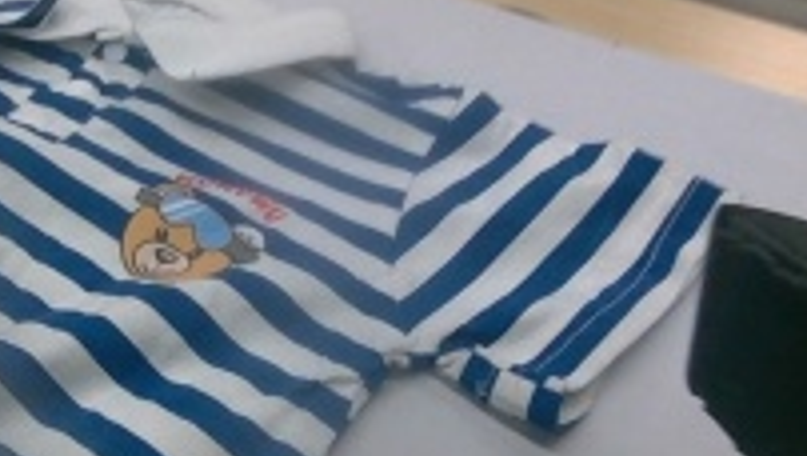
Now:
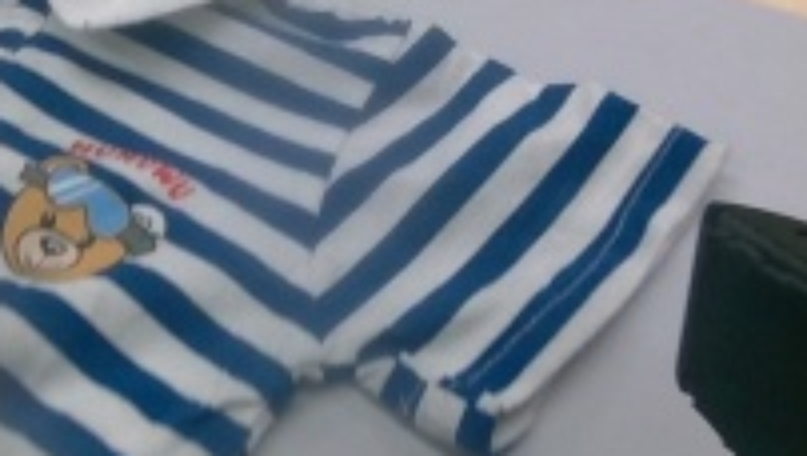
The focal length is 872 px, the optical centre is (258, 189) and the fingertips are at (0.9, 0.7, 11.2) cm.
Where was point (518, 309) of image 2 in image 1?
[572, 316]
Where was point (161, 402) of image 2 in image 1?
[273, 377]
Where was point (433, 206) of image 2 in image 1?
[493, 234]
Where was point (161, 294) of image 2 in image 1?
[266, 293]
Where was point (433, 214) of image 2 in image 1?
[493, 240]
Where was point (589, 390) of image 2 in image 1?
[640, 377]
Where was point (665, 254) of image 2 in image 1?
[693, 277]
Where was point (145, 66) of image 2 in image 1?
[234, 116]
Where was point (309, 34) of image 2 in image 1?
[377, 94]
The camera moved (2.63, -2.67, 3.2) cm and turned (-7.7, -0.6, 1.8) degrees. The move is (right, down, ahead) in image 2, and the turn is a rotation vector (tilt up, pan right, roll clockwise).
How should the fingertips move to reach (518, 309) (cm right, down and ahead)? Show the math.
Same point in image 1: (572, 316)
Lens distortion: small
Without the rotation = (572, 316) rotated by (7.7, 0.6, -1.8) degrees = (581, 188)
Disparity in y = 188 - 309 = -121 px
Pixels from centre = 188 - 189 = -1 px
Depth = (focal length · move down - pixels from centre · move ahead) / disparity = (872 · (-2.67) - (-1) · 3.2) / (-121) = (-2328.24 - (-3.2)) / (-121) = -2325.04 / (-121) = 19.2 cm
Right of the camera = (x - centre x) · depth / focal length = (518 - 258) · 19.2 / 872 = 5.7 cm
Down from the camera = (y - centre y) · depth / focal length = (309 - 189) · 19.2 / 872 = 2.6 cm
Offset = (right, down, depth) - fingertips = (5.7, 2.6, 19.2) - (0.9, 0.7, 11.2) = (4.8, 1.9, 8.0) cm
Would closing now pinch that exact spot? no
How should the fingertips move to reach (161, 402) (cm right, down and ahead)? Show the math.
Same point in image 1: (273, 377)
Lens distortion: small
Without the rotation = (273, 377) rotated by (7.7, 0.6, -1.8) degrees = (286, 256)
Disparity in y = 256 - 402 = -146 px
Pixels from centre = 256 - 189 = 67 px
Depth = (focal length · move down - pixels from centre · move ahead) / disparity = (872 · (-2.67) - 67 · 3.2) / (-146) = (-2328.24 - 214.4) / (-146) = -2542.64 / (-146) = 17.4 cm
Right of the camera = (x - centre x) · depth / focal length = (161 - 258) · 17.4 / 872 = -1.9 cm
Down from the camera = (y - centre y) · depth / focal length = (402 - 189) · 17.4 / 872 = 4.3 cm
Offset = (right, down, depth) - fingertips = (-1.9, 4.3, 17.4) - (0.9, 0.7, 11.2) = (-2.8, 3.6, 6.2) cm
Would closing now pinch that exact spot? no
